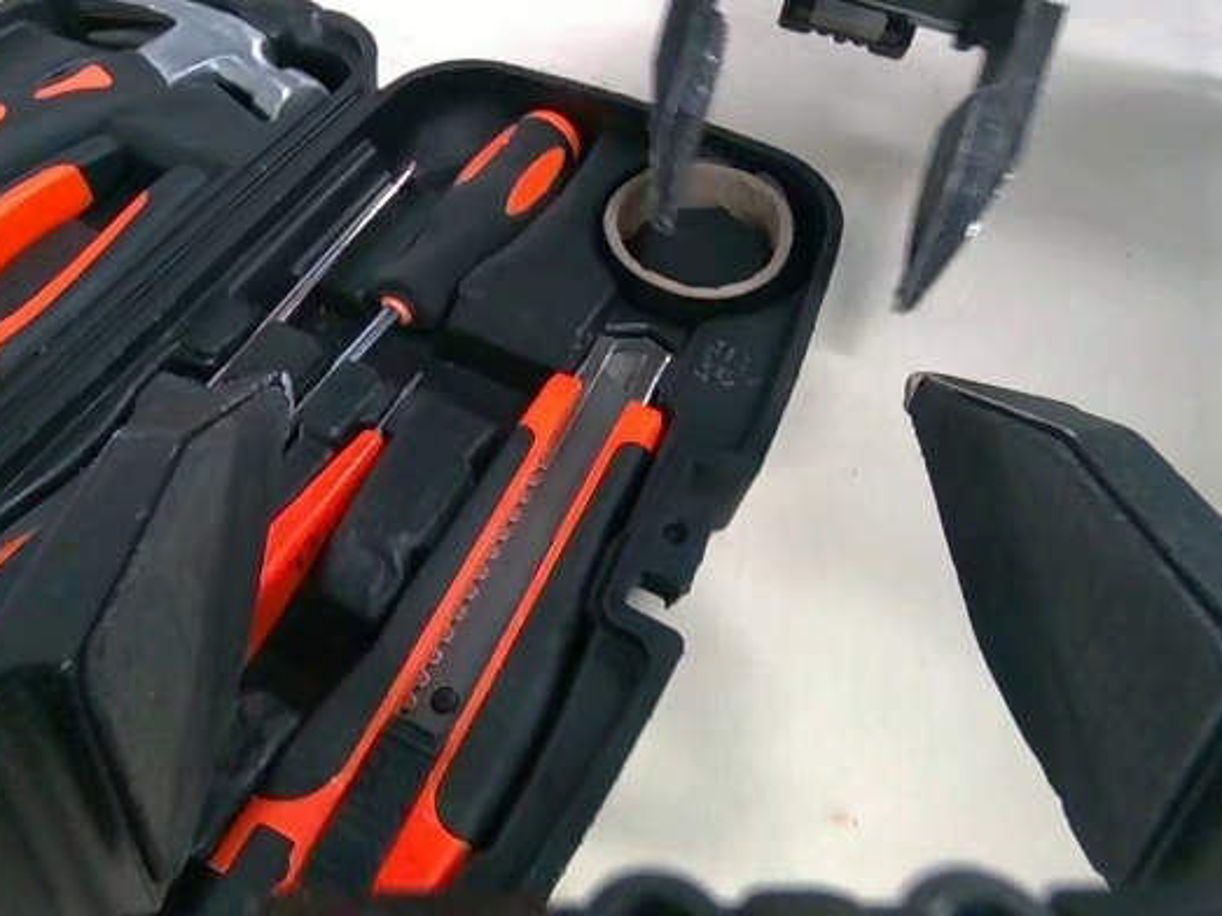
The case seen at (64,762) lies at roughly 0.060 metres from the camera.
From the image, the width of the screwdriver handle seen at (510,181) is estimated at 0.021 metres.
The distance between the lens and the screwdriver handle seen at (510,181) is 0.253 metres.
